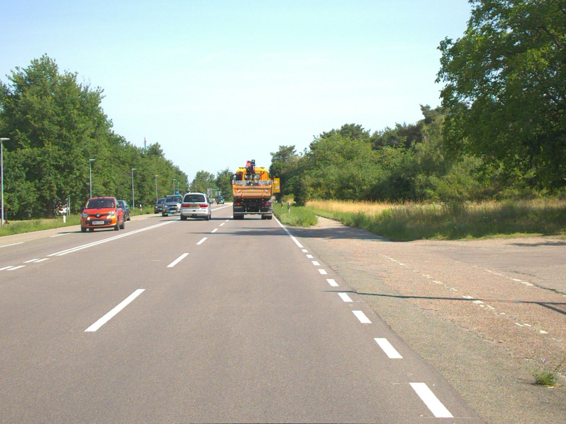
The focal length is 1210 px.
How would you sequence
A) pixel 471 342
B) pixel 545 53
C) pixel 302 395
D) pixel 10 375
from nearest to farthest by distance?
pixel 302 395 < pixel 10 375 < pixel 471 342 < pixel 545 53

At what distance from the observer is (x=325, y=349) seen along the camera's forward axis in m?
12.0

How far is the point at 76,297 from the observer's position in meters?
17.7

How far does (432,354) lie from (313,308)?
14.9ft

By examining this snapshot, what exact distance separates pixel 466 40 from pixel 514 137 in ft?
15.9

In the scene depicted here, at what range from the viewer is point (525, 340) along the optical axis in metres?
13.4

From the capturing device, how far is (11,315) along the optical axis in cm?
1503

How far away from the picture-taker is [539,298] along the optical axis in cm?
1866

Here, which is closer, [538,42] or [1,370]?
[1,370]

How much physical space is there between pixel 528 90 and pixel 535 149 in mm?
2956

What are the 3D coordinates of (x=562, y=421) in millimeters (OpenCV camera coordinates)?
(1957, 1455, 8489)

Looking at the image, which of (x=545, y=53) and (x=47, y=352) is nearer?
(x=47, y=352)

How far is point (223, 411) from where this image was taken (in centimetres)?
848

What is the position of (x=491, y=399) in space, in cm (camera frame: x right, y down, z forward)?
(158, 141, 923)

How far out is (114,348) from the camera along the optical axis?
1201 cm

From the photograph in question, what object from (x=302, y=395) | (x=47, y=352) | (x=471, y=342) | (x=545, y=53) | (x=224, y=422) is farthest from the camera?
(x=545, y=53)

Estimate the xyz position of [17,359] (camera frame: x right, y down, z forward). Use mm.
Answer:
(-2433, 1340, 11084)

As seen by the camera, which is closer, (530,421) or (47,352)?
(530,421)

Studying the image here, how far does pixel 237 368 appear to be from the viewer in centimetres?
1061

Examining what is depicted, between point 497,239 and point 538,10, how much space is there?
907 centimetres

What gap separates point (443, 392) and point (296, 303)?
291 inches

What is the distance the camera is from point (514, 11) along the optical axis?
145 ft

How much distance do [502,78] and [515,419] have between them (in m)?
39.2
